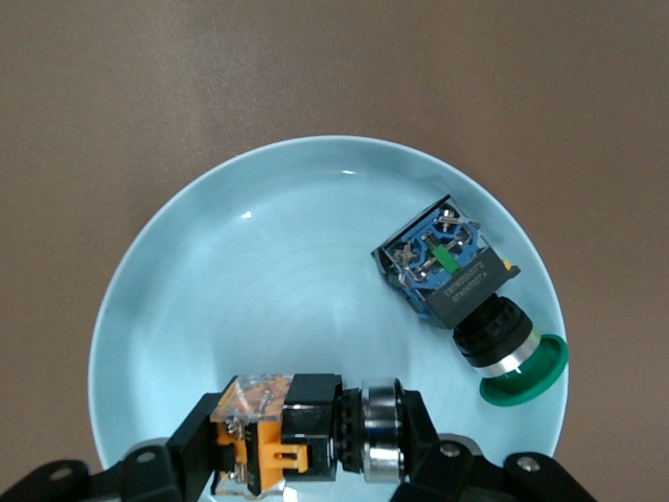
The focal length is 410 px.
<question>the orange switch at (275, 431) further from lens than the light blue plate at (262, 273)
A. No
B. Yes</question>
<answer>A. No</answer>
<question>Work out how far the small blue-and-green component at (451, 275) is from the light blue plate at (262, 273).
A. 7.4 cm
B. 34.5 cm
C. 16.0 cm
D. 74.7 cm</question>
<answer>A. 7.4 cm</answer>
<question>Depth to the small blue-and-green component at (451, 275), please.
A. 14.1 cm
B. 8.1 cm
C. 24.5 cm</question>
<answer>A. 14.1 cm</answer>
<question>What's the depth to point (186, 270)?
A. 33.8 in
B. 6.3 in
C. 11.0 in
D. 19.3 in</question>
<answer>B. 6.3 in</answer>
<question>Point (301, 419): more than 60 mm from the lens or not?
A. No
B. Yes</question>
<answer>B. Yes</answer>
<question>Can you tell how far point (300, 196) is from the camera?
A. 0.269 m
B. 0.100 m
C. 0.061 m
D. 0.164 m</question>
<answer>D. 0.164 m</answer>
